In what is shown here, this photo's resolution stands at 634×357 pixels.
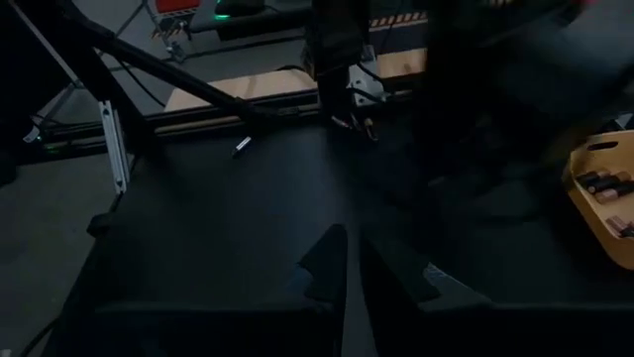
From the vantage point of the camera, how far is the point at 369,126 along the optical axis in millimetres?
525

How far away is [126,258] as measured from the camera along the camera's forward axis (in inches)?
17.30

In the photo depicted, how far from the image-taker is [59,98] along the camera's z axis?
2463mm

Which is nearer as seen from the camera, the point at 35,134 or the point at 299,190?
the point at 299,190

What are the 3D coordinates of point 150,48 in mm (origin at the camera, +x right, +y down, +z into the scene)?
(-1421, -1098, 2676)

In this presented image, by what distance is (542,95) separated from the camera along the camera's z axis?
0.176 meters

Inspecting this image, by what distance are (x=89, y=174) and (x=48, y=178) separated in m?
1.775

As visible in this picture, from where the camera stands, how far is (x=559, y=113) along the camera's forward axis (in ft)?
0.566

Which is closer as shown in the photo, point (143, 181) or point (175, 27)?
point (143, 181)

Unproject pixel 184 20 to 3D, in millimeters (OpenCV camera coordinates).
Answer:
(-1021, -1202, 2418)

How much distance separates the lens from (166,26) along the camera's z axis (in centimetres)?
256.3

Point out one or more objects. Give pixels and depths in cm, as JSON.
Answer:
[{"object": "yellow bowl", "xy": [588, 210], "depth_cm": 34.8}]

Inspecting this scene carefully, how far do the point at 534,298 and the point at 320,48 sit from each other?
1.288 feet

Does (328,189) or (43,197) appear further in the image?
(43,197)

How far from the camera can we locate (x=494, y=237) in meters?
0.375

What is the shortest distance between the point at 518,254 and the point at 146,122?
0.609 m

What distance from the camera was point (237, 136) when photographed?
1.865 feet

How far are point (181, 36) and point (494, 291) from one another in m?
3.071
